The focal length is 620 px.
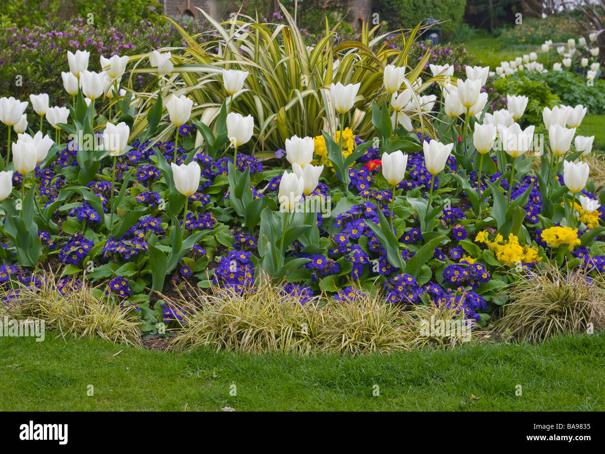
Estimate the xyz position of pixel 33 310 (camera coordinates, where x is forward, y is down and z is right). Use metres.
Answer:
(3.66, 0.49, -1.59)

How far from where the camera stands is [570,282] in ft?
12.2

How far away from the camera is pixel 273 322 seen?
3446 millimetres

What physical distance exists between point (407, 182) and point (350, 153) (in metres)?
0.50

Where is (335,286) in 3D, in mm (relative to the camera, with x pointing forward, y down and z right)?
(3864, 368, 208)

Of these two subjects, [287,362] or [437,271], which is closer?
[287,362]

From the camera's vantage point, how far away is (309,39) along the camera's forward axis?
8687 mm

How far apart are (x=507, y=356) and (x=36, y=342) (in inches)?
102

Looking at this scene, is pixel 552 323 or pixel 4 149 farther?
pixel 4 149

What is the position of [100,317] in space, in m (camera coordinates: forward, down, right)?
(3.55, 0.51, -1.16)

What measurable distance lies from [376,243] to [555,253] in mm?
1314

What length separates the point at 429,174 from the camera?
486cm

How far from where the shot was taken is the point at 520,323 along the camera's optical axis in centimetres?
365

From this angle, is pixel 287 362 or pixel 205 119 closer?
pixel 287 362

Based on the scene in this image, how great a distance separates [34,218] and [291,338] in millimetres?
2112

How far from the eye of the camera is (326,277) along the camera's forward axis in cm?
391

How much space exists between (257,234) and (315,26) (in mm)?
11316

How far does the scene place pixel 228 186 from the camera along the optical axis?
472cm

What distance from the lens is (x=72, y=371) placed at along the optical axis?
3173 millimetres

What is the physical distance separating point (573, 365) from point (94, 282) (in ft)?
9.50

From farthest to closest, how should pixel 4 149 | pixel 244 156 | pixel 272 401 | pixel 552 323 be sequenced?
pixel 4 149 → pixel 244 156 → pixel 552 323 → pixel 272 401

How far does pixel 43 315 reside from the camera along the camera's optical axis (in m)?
3.64

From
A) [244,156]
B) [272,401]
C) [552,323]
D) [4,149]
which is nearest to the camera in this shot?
[272,401]
